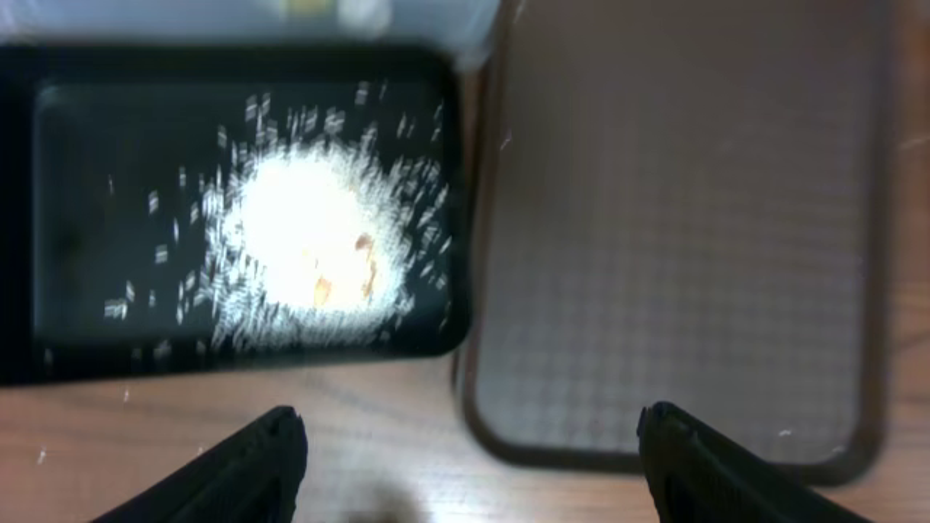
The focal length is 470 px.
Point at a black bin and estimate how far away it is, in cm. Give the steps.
Pixel: (87, 231)
Endpoints: (235, 48), (235, 368)
Apparent size = 368 - 48 = 320 px
Physical size: about 19.0 cm
Distance = focal length * physical size / apparent size = 470 * 19.0 / 320 = 27.9 cm
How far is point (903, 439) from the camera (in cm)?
33.5
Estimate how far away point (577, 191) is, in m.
0.319
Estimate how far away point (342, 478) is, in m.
0.293
